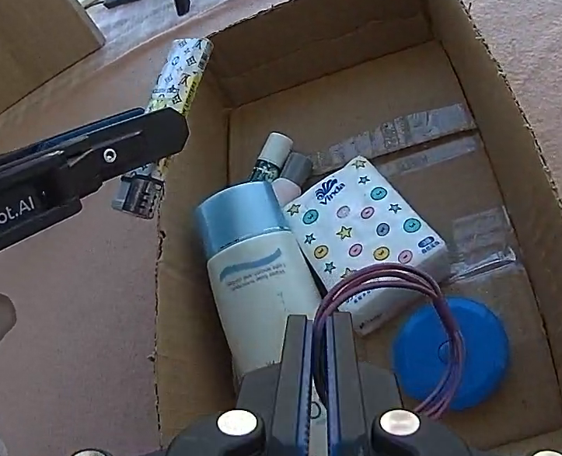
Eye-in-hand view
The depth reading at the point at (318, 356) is 12cm.
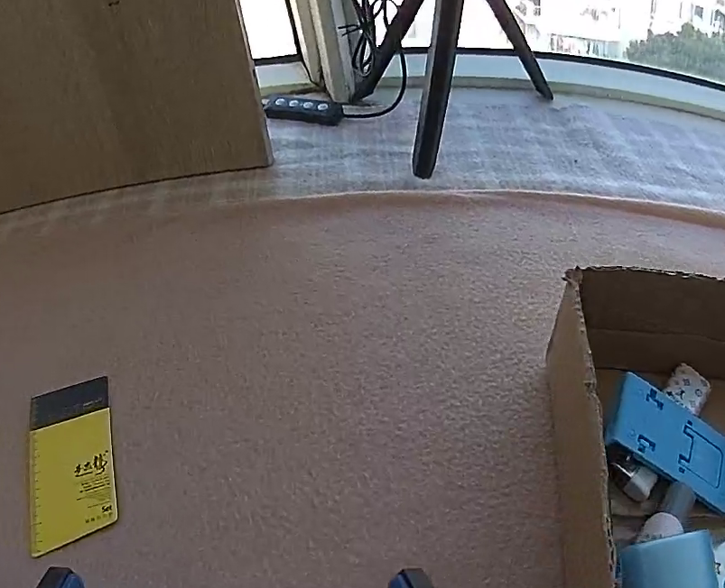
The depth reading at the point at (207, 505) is 23cm.
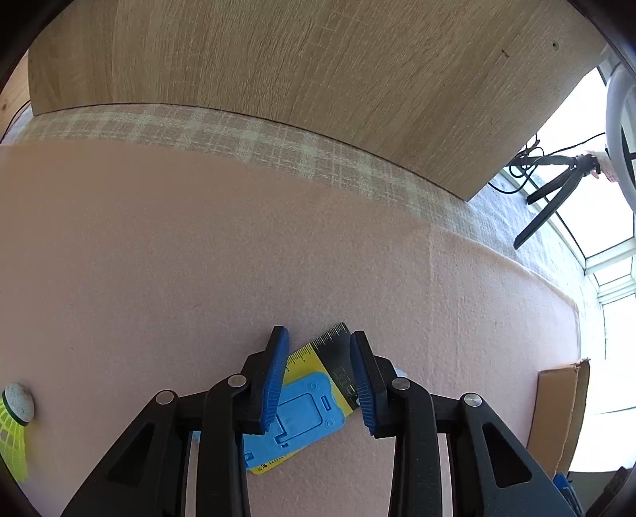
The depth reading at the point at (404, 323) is 15cm.
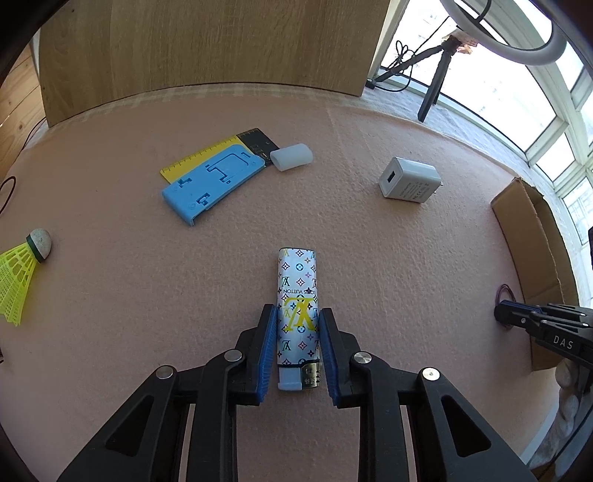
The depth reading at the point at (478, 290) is 17cm.
